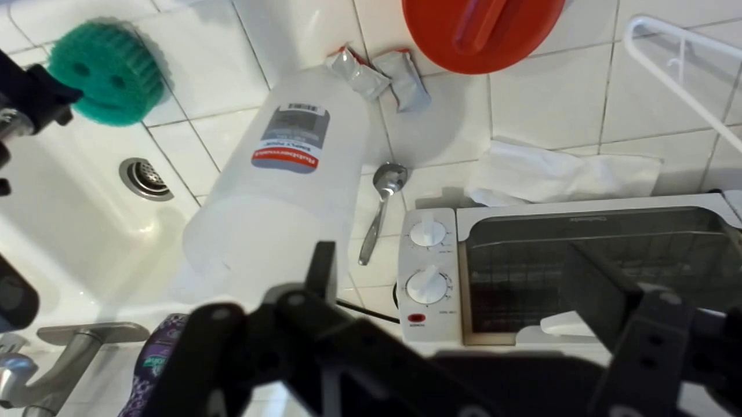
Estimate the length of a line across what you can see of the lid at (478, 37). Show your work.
Real size ≈ 10.1 cm
Endpoints: (413, 37), (545, 37)
Size in the image = 545 - 413 = 132 px
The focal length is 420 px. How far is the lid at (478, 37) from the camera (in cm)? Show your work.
Depth = focal length · real size / size in the image = 420 · 10.1 / 132 = 32.1 cm
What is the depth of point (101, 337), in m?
0.868
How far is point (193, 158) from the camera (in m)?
0.533
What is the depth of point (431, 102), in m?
0.446
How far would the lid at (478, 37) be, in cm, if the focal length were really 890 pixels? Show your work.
Depth = focal length · real size / size in the image = 890 · 10.1 / 132 = 68.1 cm
